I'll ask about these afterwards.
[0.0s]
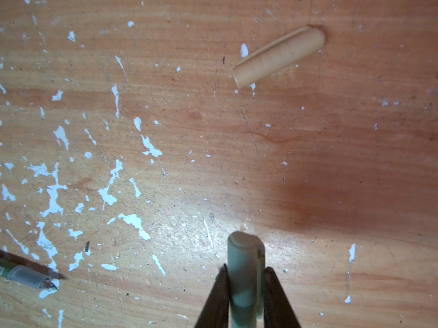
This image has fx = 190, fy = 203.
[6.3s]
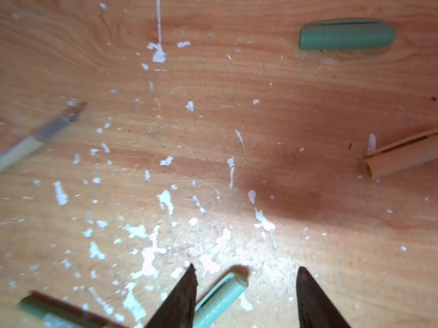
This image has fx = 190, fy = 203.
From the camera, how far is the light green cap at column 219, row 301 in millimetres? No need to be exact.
I'd estimate 150 millimetres.

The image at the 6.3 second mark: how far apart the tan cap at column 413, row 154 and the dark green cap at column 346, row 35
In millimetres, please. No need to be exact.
Straight line: 85 millimetres.

